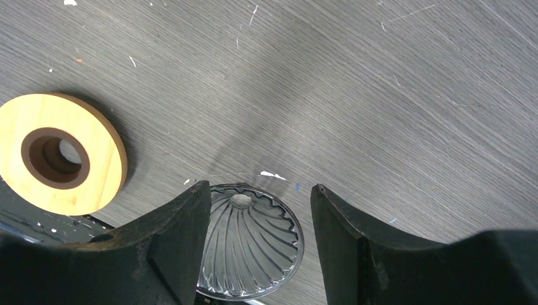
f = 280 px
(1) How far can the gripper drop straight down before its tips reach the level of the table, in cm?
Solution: 12.3
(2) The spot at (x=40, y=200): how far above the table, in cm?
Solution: 2.6
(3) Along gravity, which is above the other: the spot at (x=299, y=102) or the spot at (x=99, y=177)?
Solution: spot at (x=99, y=177)
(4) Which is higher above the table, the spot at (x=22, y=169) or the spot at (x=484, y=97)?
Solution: spot at (x=22, y=169)
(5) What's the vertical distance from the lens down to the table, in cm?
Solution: 25.6
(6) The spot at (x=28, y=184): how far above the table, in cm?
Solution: 2.7
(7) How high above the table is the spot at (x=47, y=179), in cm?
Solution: 2.7
